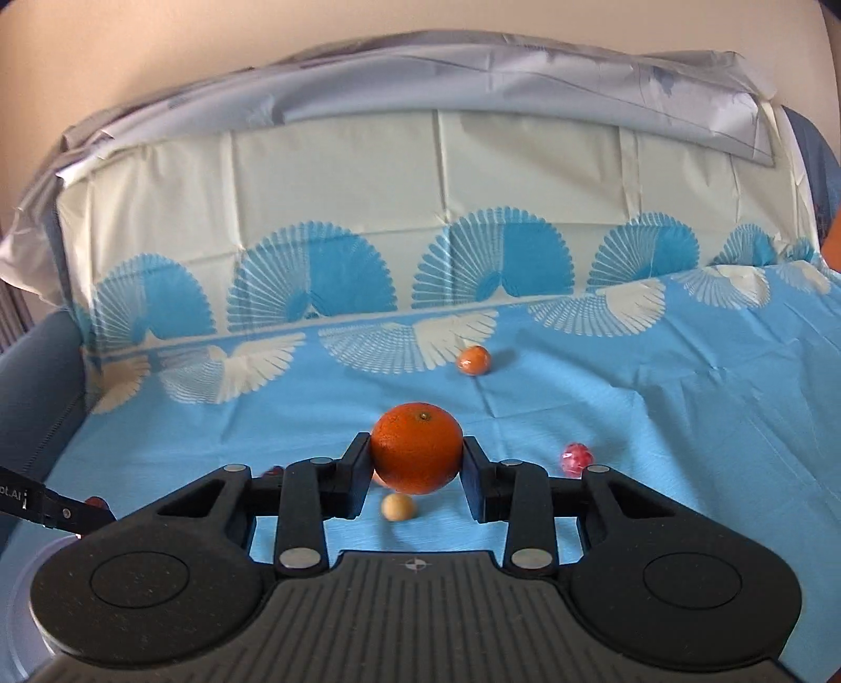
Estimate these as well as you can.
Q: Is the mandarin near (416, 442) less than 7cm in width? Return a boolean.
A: true
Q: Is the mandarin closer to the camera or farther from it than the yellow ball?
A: closer
